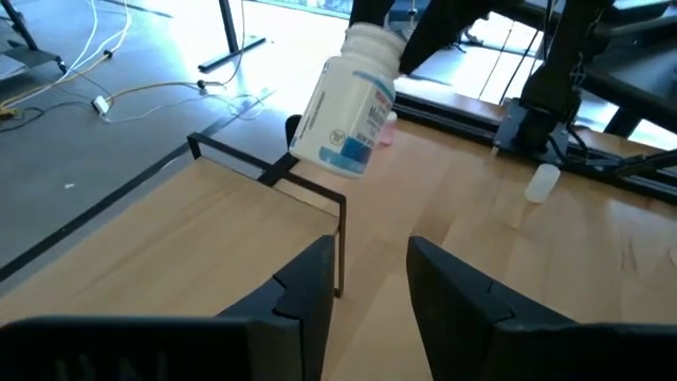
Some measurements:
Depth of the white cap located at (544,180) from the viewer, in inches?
The camera is 21.6 in from the white cap located at (544,180).
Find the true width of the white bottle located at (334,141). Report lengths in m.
Looks like 0.047 m.
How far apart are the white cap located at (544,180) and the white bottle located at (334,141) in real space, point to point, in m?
Roughly 0.483 m in a straight line.
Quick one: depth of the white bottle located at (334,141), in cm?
The white bottle located at (334,141) sits about 19.7 cm away.
